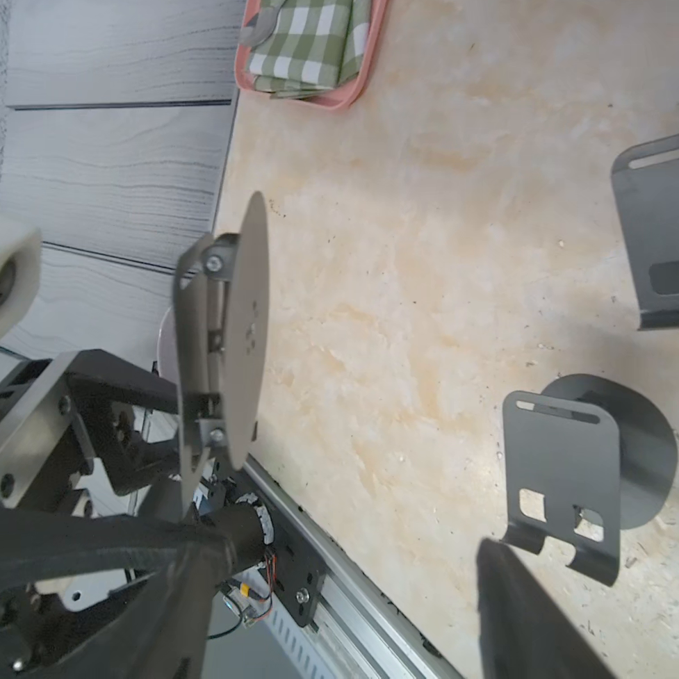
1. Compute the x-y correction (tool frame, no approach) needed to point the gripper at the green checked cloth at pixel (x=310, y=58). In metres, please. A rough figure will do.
0.04 left, 0.07 up
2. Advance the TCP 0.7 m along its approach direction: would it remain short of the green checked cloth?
No.
